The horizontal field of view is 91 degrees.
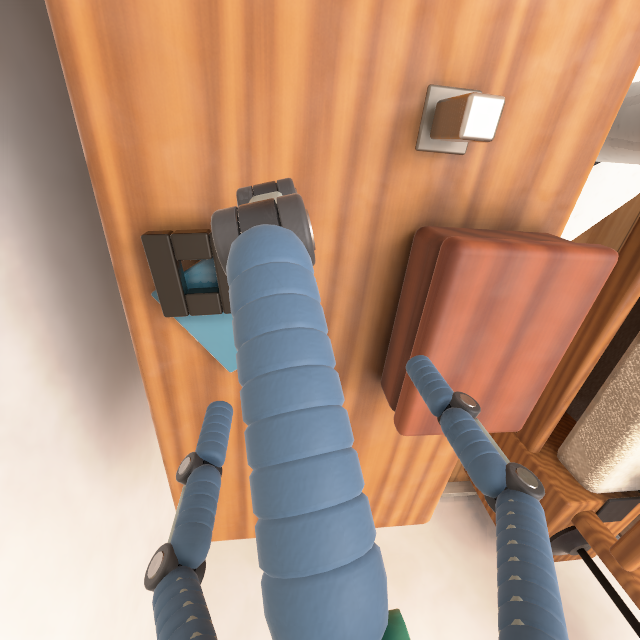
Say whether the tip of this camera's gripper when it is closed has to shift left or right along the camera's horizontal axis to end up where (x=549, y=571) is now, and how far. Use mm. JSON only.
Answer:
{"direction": "right", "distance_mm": 74}

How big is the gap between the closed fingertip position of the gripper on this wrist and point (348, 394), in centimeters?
28.2

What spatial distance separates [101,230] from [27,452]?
1.549 ft

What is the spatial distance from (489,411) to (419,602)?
1.811 metres

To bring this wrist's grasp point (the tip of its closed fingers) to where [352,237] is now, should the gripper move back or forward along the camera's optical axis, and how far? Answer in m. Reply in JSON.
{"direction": "forward", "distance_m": 0.151}

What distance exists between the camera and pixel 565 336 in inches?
12.16

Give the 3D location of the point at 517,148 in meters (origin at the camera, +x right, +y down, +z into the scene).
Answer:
(0.190, -0.165, 0.301)

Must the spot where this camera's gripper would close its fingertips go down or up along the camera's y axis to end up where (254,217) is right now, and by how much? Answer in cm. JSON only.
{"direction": "up", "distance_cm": 2.9}

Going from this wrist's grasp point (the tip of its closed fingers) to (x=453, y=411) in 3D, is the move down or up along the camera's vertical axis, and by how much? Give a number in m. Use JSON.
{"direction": "down", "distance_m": 0.034}

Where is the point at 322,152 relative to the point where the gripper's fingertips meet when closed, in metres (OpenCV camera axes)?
(0.009, -0.162, 0.108)

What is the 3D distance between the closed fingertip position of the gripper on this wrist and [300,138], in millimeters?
198

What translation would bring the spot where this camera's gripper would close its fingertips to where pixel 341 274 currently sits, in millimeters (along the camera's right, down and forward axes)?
(31, -61, 170)

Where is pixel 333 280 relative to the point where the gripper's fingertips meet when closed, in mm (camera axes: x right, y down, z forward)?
(22, -54, 172)

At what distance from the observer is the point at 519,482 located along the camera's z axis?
0.119 m

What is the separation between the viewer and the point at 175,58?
0.240m

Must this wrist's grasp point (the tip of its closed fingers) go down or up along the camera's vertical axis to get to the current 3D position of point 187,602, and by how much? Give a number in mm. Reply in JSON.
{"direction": "down", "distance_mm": 84}

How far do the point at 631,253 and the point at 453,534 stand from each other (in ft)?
5.627

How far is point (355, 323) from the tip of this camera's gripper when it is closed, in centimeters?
21.0

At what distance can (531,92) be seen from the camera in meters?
0.279

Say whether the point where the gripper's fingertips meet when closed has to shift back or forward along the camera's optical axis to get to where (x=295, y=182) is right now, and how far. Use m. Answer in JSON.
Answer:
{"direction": "forward", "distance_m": 0.118}
